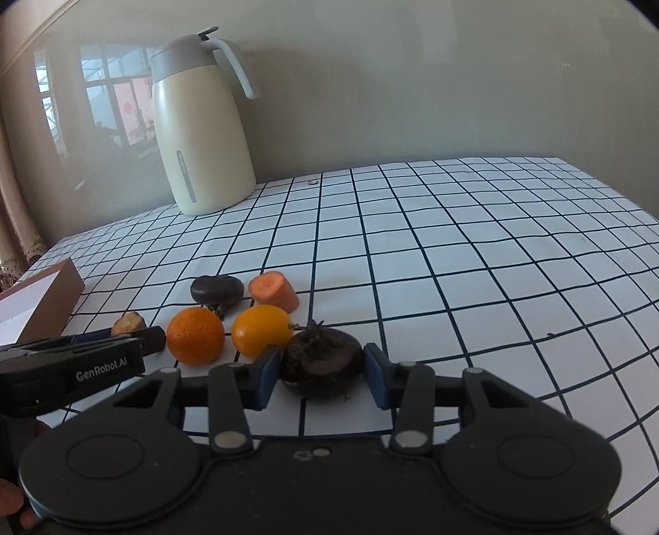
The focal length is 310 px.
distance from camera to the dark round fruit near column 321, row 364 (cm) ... 12.8
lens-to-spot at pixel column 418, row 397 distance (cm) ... 7.4
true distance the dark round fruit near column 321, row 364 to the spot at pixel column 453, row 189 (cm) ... 31.7
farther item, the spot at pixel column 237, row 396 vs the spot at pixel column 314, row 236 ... spot at pixel column 314, row 236
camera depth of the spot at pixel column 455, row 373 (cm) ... 15.0
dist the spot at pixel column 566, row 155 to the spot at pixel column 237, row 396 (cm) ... 68.4
